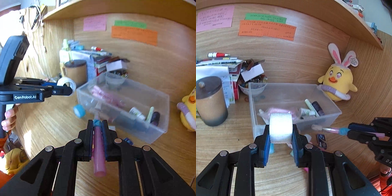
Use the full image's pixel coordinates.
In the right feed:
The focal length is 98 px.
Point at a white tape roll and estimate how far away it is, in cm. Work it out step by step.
Pixel: (280, 128)
Opposite edges: (269, 128), (292, 128)
Size in pixels = 292 - 269 = 23 px
Real size ≈ 2.6 cm
Depth = focal length * real size / size in pixels = 98 * 2.6 / 23 = 11.1 cm
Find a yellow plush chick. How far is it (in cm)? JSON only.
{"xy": [339, 81], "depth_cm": 36.4}
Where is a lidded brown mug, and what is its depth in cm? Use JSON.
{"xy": [209, 102], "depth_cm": 17.2}
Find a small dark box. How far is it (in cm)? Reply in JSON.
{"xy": [321, 139], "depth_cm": 25.4}
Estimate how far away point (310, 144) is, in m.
0.080
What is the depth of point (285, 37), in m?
0.314
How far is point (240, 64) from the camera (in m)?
0.287
